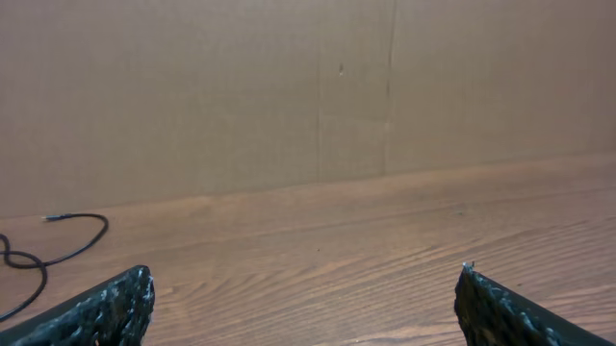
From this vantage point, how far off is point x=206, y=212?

~22.1 inches.

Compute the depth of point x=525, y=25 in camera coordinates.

~25.1 inches.

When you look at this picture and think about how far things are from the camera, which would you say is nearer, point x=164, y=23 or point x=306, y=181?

Point x=164, y=23.

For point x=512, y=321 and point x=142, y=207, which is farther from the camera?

Point x=142, y=207.

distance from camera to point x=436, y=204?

~22.4 inches.

